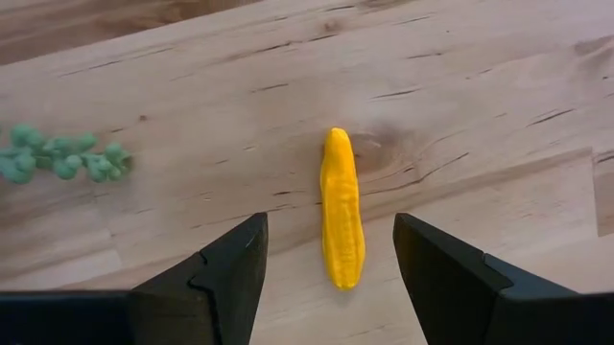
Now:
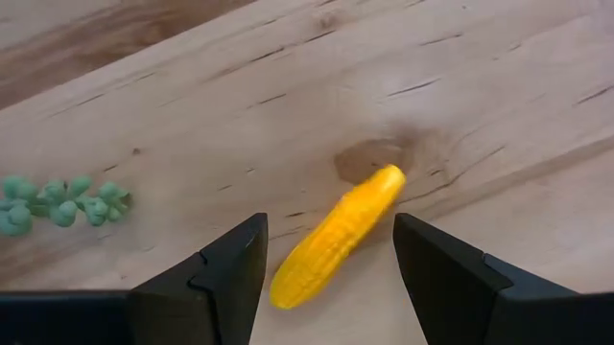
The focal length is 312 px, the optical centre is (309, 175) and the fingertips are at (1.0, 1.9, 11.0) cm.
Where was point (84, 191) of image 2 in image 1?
[90, 148]
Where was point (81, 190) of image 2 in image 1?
[86, 146]
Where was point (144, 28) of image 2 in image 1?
[166, 6]
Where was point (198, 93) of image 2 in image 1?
[207, 73]
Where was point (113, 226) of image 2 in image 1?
[112, 185]
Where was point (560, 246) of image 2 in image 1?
[506, 244]
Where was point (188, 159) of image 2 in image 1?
[191, 131]
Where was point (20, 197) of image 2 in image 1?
[28, 145]
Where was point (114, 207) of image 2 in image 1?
[116, 166]
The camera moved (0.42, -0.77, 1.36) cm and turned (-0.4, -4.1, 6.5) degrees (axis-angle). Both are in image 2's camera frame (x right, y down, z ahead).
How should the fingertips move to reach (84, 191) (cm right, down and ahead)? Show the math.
Match in image 1: (90, 148)
Lens distortion: small
Corrected for the turn = (90, 148) rotated by (0.4, 4.1, -6.5) degrees = (120, 170)
Disparity in x = 120 - 84 = 36 px
Pixels from centre = 120 - 309 = -189 px
Depth = (focal length * move right - pixels from centre * move ahead) / disparity = (312 * 0.42 - (-189) * 1.36) / 36 = (131.04 - (-257.04)) / 36 = 388.08 / 36 = 10.8 cm
Right of the camera = (x - centre x) * depth / focal length = (84 - 309) * 10.8 / 312 = -7.8 cm
Down from the camera = (y - centre y) * depth / focal length = (191 - 175) * 10.8 / 312 = 0.6 cm
From the fingertips = (right, down, depth) - fingertips = (-7.8, 0.6, 10.8) - (1.0, 1.9, 11.0) = (-8.8, -1.3, -0.2) cm
Between the fingers? no
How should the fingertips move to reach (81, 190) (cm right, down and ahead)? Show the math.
Match in image 1: (86, 146)
Lens distortion: small
Corrected for the turn = (86, 146) rotated by (0.4, 4.1, -6.5) degrees = (116, 168)
Disparity in x = 116 - 81 = 35 px
Pixels from centre = 116 - 309 = -193 px
Depth = (focal length * move right - pixels from centre * move ahead) / disparity = (312 * 0.42 - (-193) * 1.36) / 35 = (131.04 - (-262.48)) / 35 = 393.52 / 35 = 11.2 cm
Right of the camera = (x - centre x) * depth / focal length = (81 - 309) * 11.2 / 312 = -8.2 cm
Down from the camera = (y - centre y) * depth / focal length = (190 - 175) * 11.2 / 312 = 0.5 cm
From the fingertips = (right, down, depth) - fingertips = (-8.2, 0.5, 11.2) - (1.0, 1.9, 11.0) = (-9.2, -1.4, 0.2) cm
Between the fingers? no
